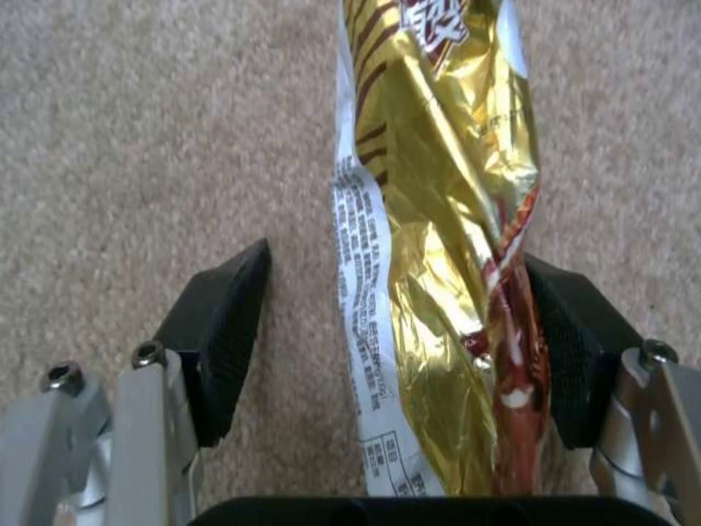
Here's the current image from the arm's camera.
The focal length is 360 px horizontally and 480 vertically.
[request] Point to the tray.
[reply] no tray visible
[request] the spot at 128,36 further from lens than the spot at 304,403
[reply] yes
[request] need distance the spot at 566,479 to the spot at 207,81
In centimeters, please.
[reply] 17.6
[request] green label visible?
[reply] no
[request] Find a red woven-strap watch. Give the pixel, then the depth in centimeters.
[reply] no red woven-strap watch visible
